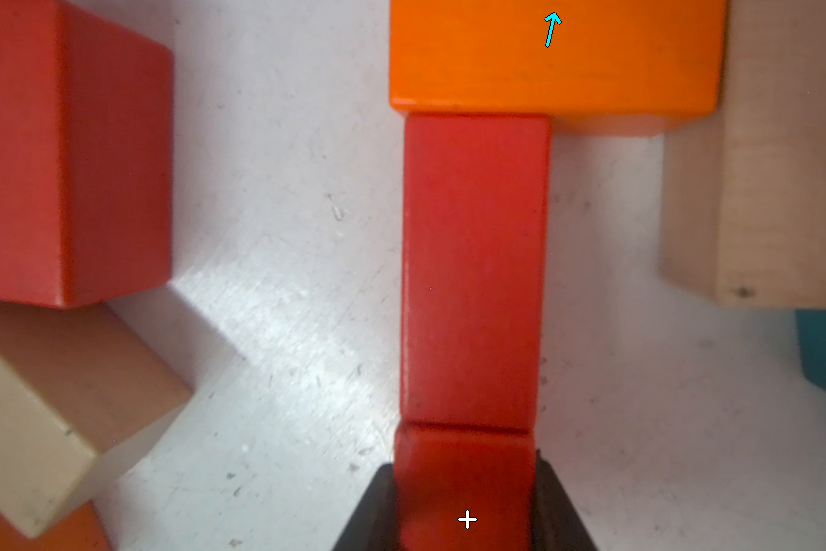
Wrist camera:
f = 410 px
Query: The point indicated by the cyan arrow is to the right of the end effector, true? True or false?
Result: True.
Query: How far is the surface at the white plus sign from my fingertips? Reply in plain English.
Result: Distance from the fingertips to the surface at the white plus sign: 0.014 m.
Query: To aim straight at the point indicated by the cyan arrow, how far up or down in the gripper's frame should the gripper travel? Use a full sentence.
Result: Looking through the wrist camera, the vertical separation between the gripper's forward line and the point indicated by the cyan arrow is 0.090 m up.
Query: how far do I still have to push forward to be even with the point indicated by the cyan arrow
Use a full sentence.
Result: Depth-wise, along the approach, the point indicated by the cyan arrow lies in front of the fingers by 0.021 m.
